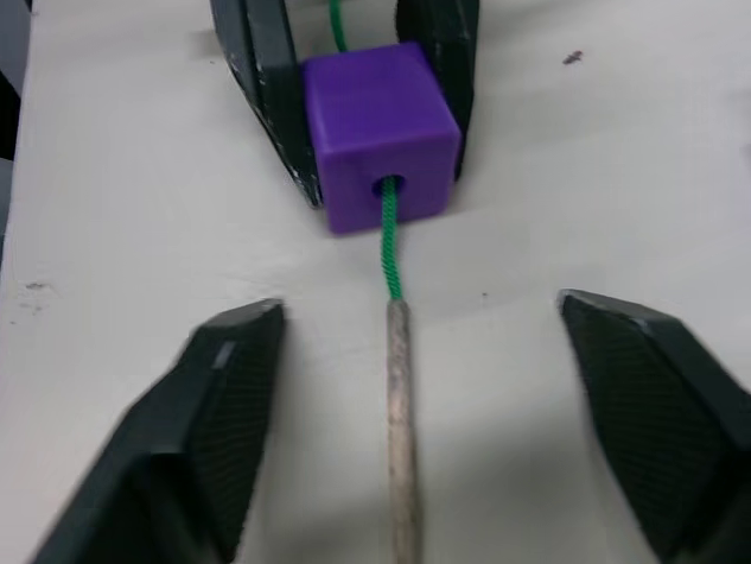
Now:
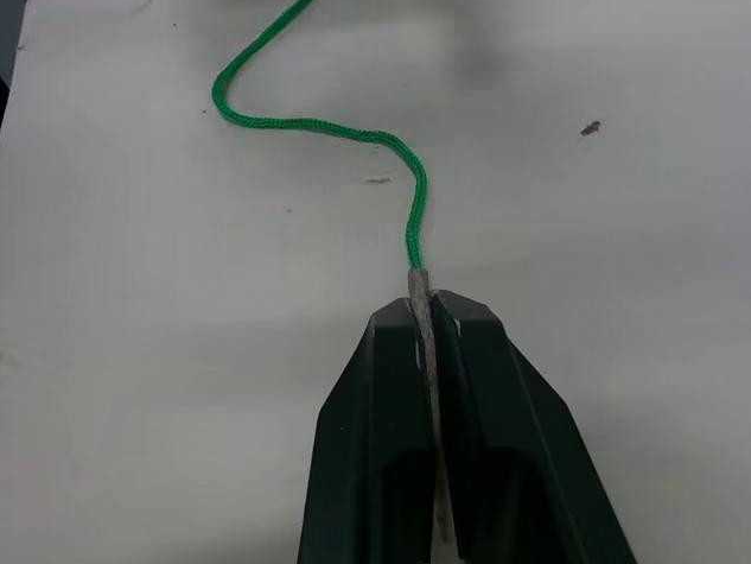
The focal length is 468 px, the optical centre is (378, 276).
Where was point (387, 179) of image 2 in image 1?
hidden
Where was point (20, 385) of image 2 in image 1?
[61, 307]
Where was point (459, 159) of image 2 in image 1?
hidden
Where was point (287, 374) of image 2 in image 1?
[298, 286]
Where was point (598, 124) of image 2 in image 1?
[580, 53]
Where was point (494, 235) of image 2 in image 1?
[483, 159]
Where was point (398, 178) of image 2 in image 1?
hidden
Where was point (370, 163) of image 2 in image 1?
hidden
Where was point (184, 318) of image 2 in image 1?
[202, 244]
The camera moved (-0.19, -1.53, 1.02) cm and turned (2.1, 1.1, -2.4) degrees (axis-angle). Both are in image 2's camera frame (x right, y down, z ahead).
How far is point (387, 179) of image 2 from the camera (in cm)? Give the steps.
Match in image 1: hidden, so can't triangulate
Depth by eye ≈ 12.4 cm
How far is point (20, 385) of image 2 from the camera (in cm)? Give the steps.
Match in image 1: (61, 307)
Lens distortion: small
Corrected for the turn = (61, 307) rotated by (-2.1, -1.1, 2.4) degrees = (45, 311)
Parallax in y = 311 − 385 = -74 px
Pixels from centre = 311 − 276 = 35 px
Depth = (focal length × move down − pixels from centre × move ahead) / parallax = (468 × (-1.53) − 35 × 1.02) / (-74) = (-716.04 − 35.7) / (-74) = -751.74 / (-74) = 10.2 cm
